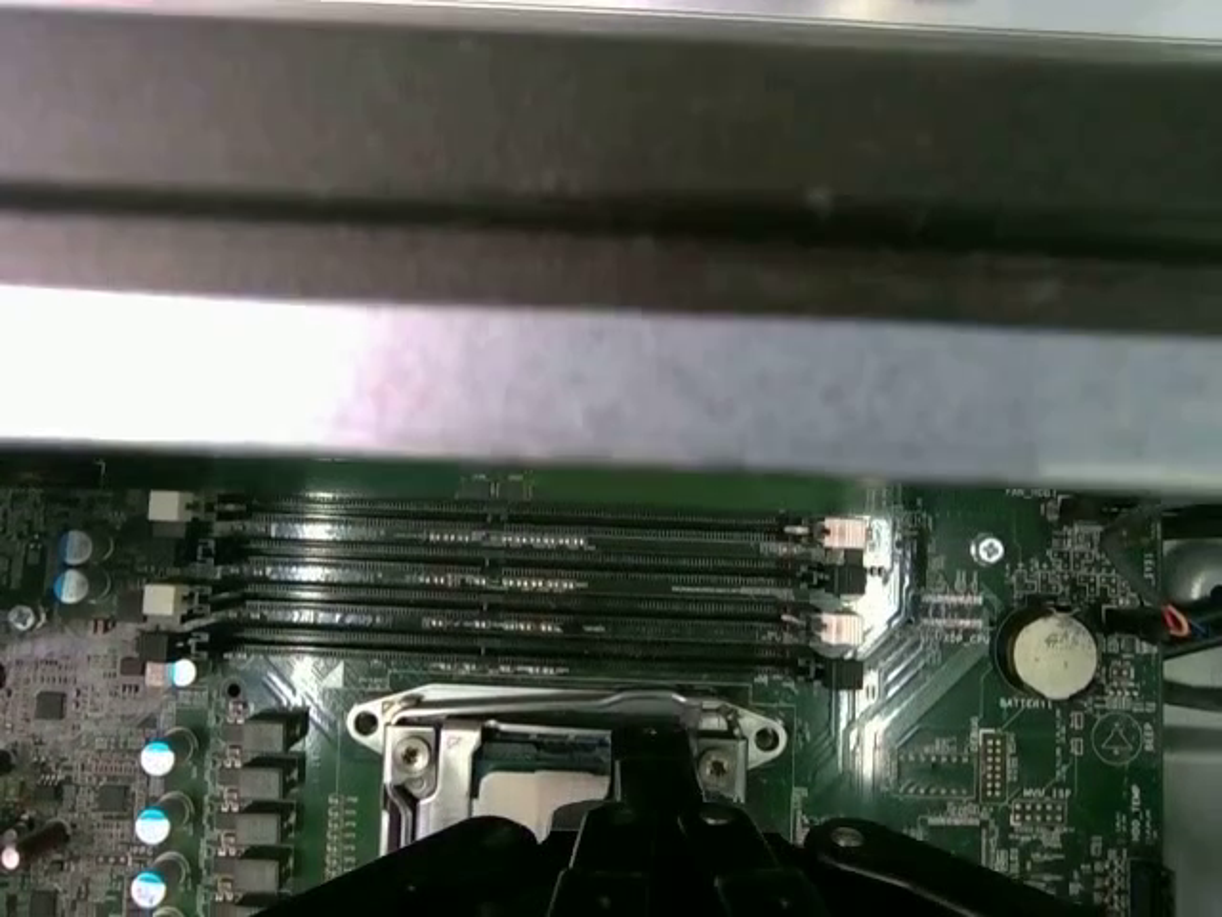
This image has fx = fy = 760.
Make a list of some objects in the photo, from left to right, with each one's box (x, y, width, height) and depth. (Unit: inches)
green motherboard: [0, 460, 1163, 457]; 6.5 in
silver metal bar: [0, 287, 1222, 204]; 1.2 in
cylindrical capacitor: [52, 567, 59, 39]; 6.7 in
cylindrical capacitor: [57, 529, 58, 38]; 6.7 in
cylindrical capacitor: [130, 852, 59, 57]; 6.5 in
cylindrical capacitor: [136, 791, 57, 55]; 6.6 in
cylindrical capacitor: [139, 728, 60, 50]; 6.6 in
black memory slot: [204, 625, 609, 49]; 7.0 in
black memory slot: [208, 600, 598, 44]; 7.0 in
black memory slot: [214, 512, 580, 42]; 7.0 in
black memory slot: [223, 560, 579, 38]; 7.0 in
black memory slot: [229, 495, 558, 38]; 7.0 in
black memory slot: [242, 583, 548, 40]; 7.0 in

